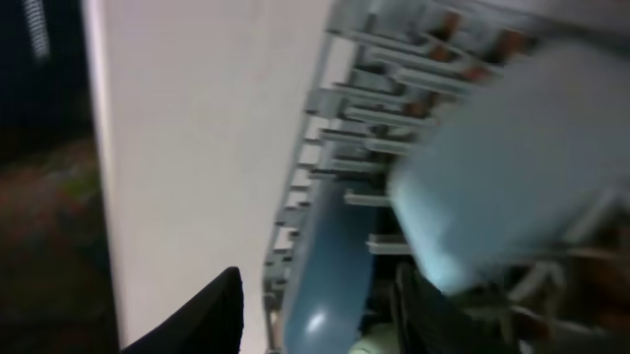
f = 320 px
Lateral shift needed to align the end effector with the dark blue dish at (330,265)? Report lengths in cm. That's 1.4cm to the right.
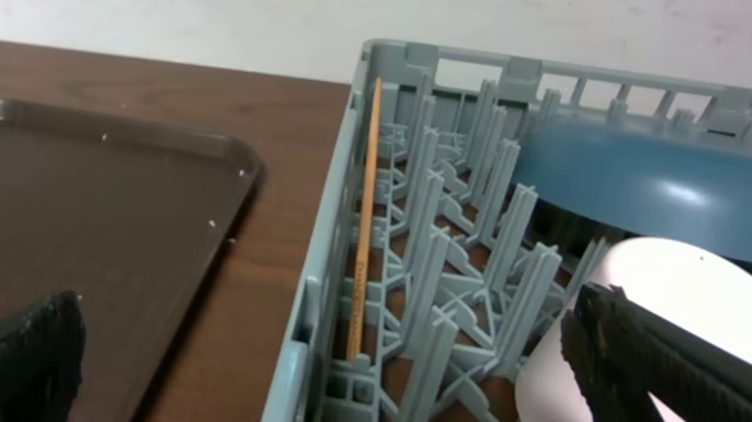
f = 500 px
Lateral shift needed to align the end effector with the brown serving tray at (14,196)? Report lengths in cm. That's 23.2cm to the left.
